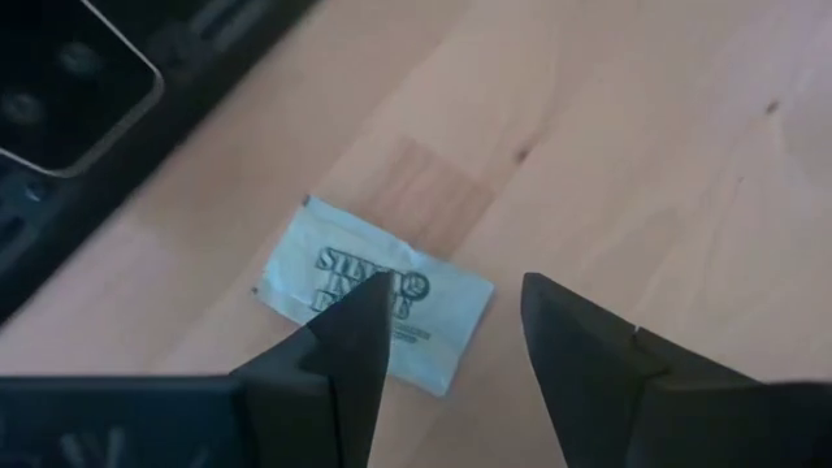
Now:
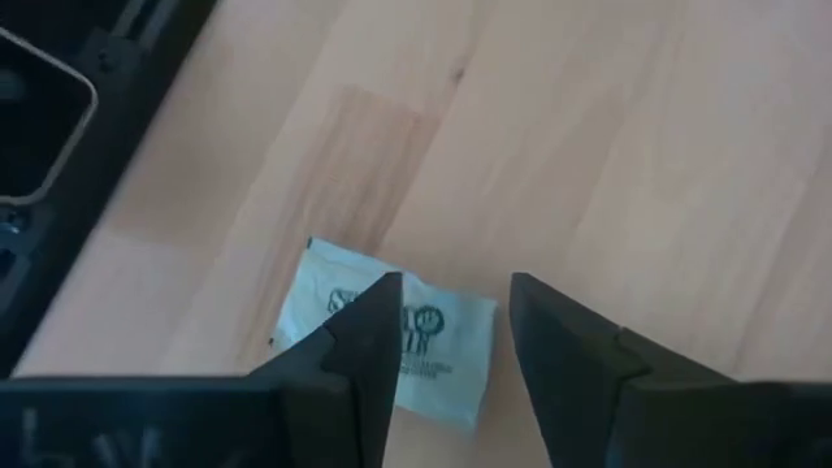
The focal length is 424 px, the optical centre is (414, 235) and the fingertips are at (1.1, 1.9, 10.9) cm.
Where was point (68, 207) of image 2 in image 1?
[94, 188]
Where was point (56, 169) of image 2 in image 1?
[101, 147]
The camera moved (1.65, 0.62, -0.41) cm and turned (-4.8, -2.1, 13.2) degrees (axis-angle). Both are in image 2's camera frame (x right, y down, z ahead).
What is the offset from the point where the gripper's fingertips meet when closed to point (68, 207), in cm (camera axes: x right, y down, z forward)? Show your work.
Match in image 1: (94, 188)
Lens distortion: small
Corrected for the turn = (94, 188) rotated by (4.8, 2.1, -13.2) degrees = (110, 225)
Parallax in x = 110 − 68 = 42 px
Pixels from centre = 110 − 414 = -304 px
Depth = (focal length × move right − pixels from centre × move ahead) / parallax = (424 × 1.65 − (-304) × (-0.41)) / 42 = (699.6 − 124.64) / 42 = 574.96 / 42 = 13.7 cm
Right of the camera ≈ -11.4 cm
Down from the camera ≈ -0.9 cm
From the fingertips = (right, down, depth) − fingertips = (-11.4, -0.9, 13.7) − (1.1, 1.9, 10.9) = (-12.5, -2.8, 2.8) cm
Between the fingers? no
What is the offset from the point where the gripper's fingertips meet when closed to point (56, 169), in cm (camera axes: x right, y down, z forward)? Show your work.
Match in image 1: (101, 147)
Lens distortion: small
Corrected for the turn = (101, 147) rotated by (4.8, 2.1, -13.2) degrees = (105, 184)
Parallax in x = 105 − 56 = 49 px
Pixels from centre = 105 − 414 = -309 px
Depth = (focal length × move right − pixels from centre × move ahead) / parallax = (424 × 1.65 − (-309) × (-0.41)) / 49 = (699.6 − 126.69) / 49 = 572.91 / 49 = 11.7 cm
Right of the camera = (x − centre x) × depth / focal length = (56 − 414) × 11.7 / 424 = -9.9 cm
Down from the camera = (y − centre y) × depth / focal length = (169 − 235) × 11.7 / 424 = -1.8 cm
From the fingertips = (right, down, depth) − fingertips = (-9.9, -1.8, 11.7) − (1.1, 1.9, 10.9) = (-11.0, -3.7, 0.8) cm
Between the fingers? no
